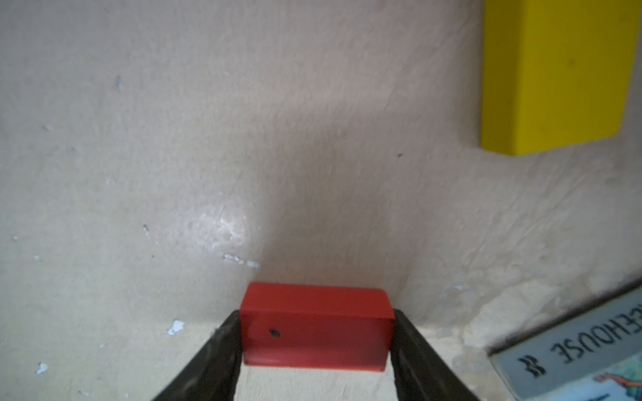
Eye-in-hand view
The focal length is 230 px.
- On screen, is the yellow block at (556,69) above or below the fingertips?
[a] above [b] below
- [a]
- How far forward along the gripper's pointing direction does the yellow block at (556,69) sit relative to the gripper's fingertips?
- 5 millimeters
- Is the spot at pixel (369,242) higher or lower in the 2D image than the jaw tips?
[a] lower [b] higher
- [b]
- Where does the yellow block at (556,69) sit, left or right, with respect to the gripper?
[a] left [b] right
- [b]
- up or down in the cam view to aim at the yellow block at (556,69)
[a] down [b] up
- [b]
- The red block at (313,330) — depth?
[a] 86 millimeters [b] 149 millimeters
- [a]
